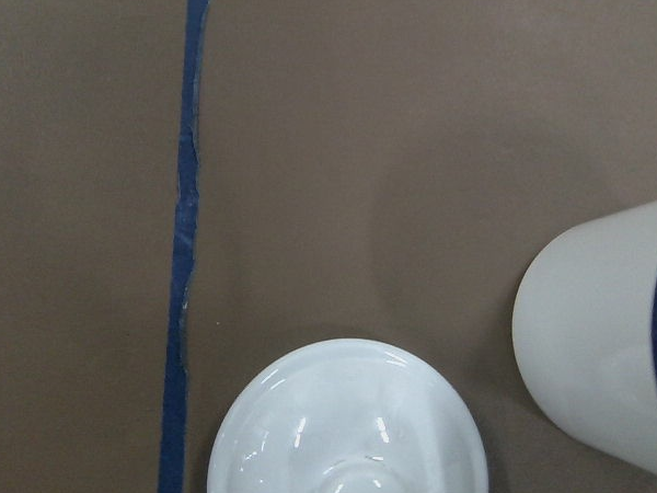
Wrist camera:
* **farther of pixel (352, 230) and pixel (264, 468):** pixel (352, 230)
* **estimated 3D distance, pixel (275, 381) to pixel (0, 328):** 115 millimeters
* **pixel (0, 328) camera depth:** 206 millimeters
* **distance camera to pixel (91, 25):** 224 millimeters
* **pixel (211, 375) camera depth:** 210 millimeters
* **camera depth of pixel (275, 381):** 198 millimeters
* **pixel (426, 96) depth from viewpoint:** 233 millimeters
